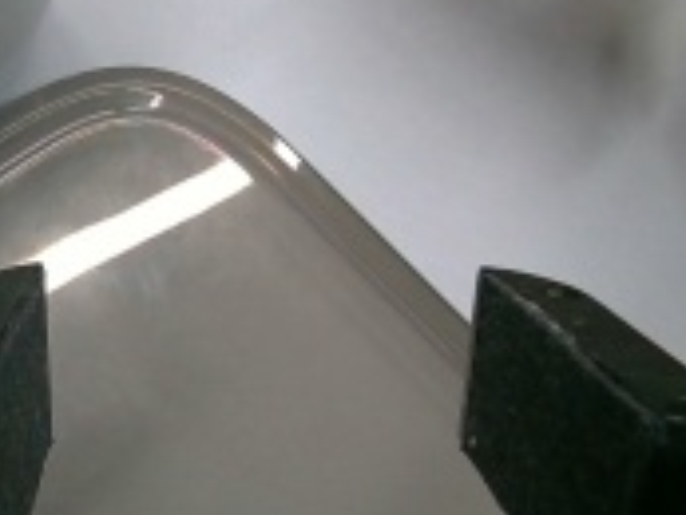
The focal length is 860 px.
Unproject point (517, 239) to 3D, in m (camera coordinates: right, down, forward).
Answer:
(0.036, -0.003, 0.196)

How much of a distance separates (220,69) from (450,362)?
77 mm

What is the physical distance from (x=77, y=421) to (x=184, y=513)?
0.023m

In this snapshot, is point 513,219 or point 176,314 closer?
point 176,314

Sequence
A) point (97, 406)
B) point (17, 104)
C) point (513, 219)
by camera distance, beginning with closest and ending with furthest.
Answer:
point (97, 406)
point (17, 104)
point (513, 219)

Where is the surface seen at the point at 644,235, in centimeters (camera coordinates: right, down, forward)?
(6.7, -0.4, 21.3)

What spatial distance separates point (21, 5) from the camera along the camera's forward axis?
0.149 m

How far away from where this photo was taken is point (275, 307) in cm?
16.1

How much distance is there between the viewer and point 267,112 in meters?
0.184

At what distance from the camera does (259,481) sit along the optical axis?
0.144 metres

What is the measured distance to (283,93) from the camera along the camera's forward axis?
0.189m

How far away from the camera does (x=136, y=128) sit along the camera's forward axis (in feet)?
0.548

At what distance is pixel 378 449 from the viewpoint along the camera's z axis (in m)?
0.156

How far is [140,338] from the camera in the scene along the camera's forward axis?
0.147 metres

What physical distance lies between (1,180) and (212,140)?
44 mm

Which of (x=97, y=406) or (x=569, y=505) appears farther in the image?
(x=97, y=406)

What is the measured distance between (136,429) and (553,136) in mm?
126

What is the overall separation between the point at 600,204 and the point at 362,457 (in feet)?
0.301

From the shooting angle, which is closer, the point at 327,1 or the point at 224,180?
the point at 224,180

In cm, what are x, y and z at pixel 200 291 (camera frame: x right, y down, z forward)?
(-2.6, 0.6, 15.6)

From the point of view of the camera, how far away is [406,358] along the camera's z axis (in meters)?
0.168

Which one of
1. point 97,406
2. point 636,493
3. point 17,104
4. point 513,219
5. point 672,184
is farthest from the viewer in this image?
point 672,184
